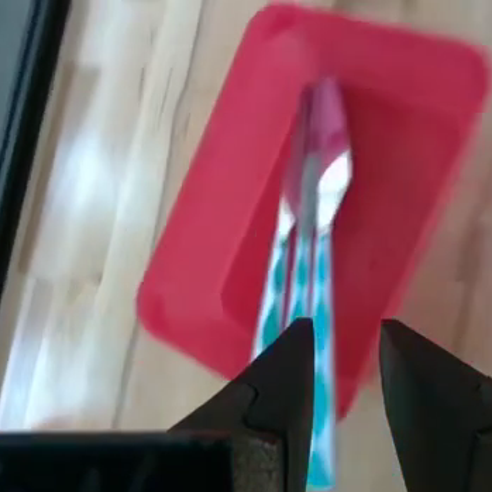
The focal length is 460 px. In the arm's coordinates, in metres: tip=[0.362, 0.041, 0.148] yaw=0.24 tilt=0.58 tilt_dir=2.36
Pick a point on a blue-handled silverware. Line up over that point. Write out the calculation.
Blue-handled silverware: at (305, 282)
Where the gripper would land: (416, 327)
Error right in the image ≈ -0.048 m
Error up in the image ≈ 0.023 m
Image right, in the arm's axes = (cos(yaw), sin(yaw)) = (cos(0.24), sin(0.24)) = (0.971, 0.238)
Image up, in the arm's axes = (-sin(yaw), cos(yaw)) = (-0.238, 0.971)
Move = error right × image right + error up × image up = -0.048 × (0.971, 0.238) + 0.023 × (-0.238, 0.971) = (-0.052, 0.011) m
Goal = tip + move = (0.362, 0.041) + (-0.052, 0.011) = (0.310, 0.052) m
Length of the move = √((-0.052)² + 0.011²) = 0.053 m
Lined up before moving (within 0.02 m)? 0.053 ≥ 0.02, so no
